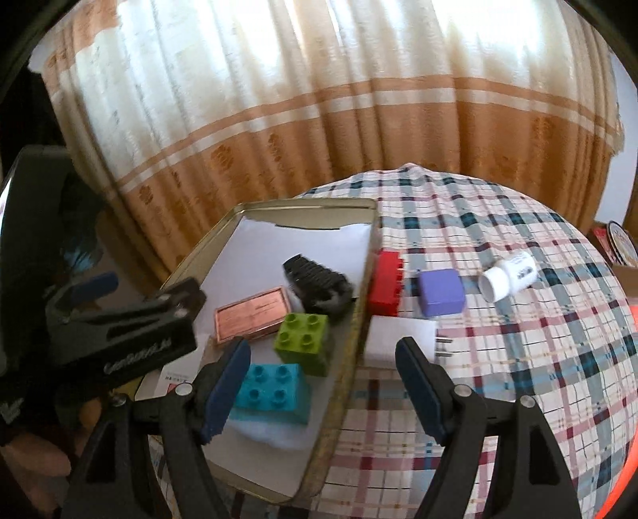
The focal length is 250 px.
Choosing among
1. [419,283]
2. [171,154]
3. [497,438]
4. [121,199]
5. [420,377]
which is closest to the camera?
[420,377]

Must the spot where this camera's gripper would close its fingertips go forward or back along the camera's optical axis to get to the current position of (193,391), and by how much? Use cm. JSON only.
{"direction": "back", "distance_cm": 6.0}

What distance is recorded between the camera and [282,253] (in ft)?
0.948

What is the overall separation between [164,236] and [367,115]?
0.867m

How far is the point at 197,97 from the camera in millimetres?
477

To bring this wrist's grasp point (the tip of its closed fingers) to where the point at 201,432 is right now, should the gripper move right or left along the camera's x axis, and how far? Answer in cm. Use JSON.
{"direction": "left", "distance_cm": 3.8}

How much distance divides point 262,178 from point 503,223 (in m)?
0.666

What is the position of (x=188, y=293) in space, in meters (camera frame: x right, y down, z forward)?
(-0.084, 0.012, 0.137)

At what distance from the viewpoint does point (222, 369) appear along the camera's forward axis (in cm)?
8.5

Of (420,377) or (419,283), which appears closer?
(420,377)

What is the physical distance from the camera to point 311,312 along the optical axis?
7.64 inches

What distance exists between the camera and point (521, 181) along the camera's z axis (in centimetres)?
50.6

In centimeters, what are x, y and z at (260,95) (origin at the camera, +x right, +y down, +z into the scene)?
(-15.1, -44.2, 47.1)

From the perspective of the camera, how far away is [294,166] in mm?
630

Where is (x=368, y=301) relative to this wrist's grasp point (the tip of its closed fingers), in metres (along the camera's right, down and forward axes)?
(0.035, -0.016, 0.060)

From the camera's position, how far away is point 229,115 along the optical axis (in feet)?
1.850

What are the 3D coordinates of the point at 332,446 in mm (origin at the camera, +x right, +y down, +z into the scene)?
(7, 108, 127)

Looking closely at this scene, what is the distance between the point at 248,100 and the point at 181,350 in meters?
0.586

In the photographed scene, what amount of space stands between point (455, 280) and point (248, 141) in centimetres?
66.7

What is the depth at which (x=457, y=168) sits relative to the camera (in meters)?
0.472

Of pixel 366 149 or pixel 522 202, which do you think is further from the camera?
pixel 366 149

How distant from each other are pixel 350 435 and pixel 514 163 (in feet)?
2.484

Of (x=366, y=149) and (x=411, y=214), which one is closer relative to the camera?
(x=411, y=214)

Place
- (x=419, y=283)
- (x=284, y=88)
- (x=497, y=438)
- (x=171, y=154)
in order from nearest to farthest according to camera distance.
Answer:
(x=497, y=438) → (x=419, y=283) → (x=284, y=88) → (x=171, y=154)

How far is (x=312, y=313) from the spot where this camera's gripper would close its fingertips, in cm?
6.5

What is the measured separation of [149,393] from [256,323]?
136 mm

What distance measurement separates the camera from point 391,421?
146 millimetres
